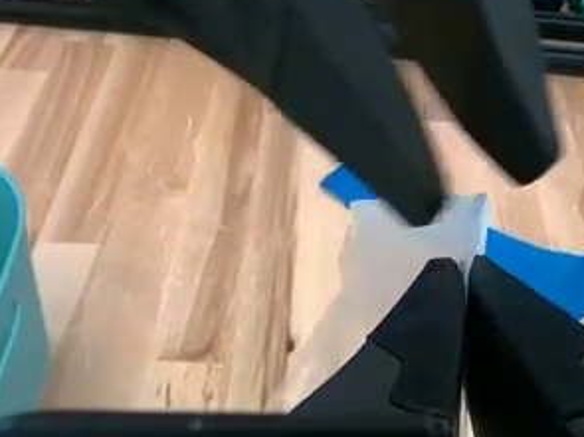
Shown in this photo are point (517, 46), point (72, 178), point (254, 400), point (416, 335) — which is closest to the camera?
point (416, 335)

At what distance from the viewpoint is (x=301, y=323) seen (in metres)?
0.413

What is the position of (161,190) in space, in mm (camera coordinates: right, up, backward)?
(-91, 21, -476)

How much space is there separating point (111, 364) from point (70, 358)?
0.024 meters

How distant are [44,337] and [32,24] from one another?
1.084 feet

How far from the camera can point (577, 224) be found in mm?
461

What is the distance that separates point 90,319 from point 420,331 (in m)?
0.368

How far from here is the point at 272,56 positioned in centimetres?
10.3

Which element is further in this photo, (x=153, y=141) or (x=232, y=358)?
(x=153, y=141)

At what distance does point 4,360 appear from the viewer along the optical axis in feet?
1.021

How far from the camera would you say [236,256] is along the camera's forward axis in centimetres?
44.4

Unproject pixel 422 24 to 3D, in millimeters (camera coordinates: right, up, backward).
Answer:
(25, 37, -117)

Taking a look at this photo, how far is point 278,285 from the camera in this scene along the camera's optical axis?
43.0cm

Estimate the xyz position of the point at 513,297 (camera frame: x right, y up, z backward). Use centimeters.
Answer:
(3.0, -1.1, -8.3)

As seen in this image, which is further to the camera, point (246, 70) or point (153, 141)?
point (153, 141)

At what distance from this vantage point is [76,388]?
38.7cm

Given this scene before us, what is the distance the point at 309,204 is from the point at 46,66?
260mm

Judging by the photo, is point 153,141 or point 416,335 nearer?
point 416,335

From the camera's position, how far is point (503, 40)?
0.313 feet

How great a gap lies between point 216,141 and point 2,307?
241 millimetres

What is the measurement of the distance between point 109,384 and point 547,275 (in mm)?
282

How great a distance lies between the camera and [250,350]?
0.401 metres

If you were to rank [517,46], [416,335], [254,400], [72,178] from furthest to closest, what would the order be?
[72,178] → [254,400] → [517,46] → [416,335]
